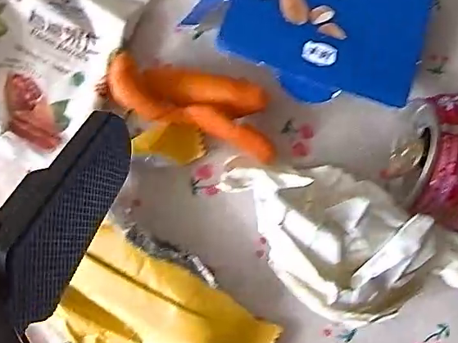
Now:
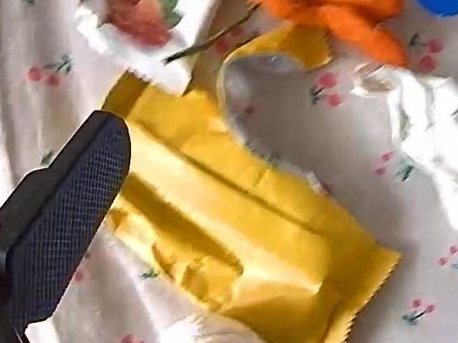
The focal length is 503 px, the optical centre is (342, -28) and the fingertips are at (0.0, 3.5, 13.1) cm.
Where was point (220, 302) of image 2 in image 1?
out of view
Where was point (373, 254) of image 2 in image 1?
[253, 328]
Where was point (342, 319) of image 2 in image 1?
out of view
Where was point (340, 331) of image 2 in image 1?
out of view
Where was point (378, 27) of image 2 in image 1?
[241, 123]
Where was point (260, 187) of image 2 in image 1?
[142, 274]
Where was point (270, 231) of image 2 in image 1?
[156, 310]
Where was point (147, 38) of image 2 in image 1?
[41, 142]
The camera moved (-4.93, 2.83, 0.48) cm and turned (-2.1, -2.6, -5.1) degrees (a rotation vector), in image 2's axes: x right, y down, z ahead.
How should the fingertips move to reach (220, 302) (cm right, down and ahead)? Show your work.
In image 1: out of view, so can't triangulate
Depth by eye ~ 14.1 cm
Right of the camera ~ -4.2 cm
Down from the camera ~ 11.2 cm
From the fingertips = (right, down, depth) - fingertips = (-4.2, 11.2, 14.1) - (0.0, 3.5, 13.1) = (-4.2, 7.7, 1.0) cm
If I closed now, would that point be between the fingertips? no
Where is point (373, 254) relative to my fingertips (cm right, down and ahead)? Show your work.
In image 1: (253, 328)
Lens distortion: too large to triangulate
Depth by eye ~ 15.6 cm
Right of the camera ~ 1.1 cm
Down from the camera ~ 9.8 cm
From the fingertips = (right, down, depth) - fingertips = (1.1, 9.8, 15.6) - (0.0, 3.5, 13.1) = (1.1, 6.3, 2.5) cm
If I closed now, would that point be between the fingertips? no
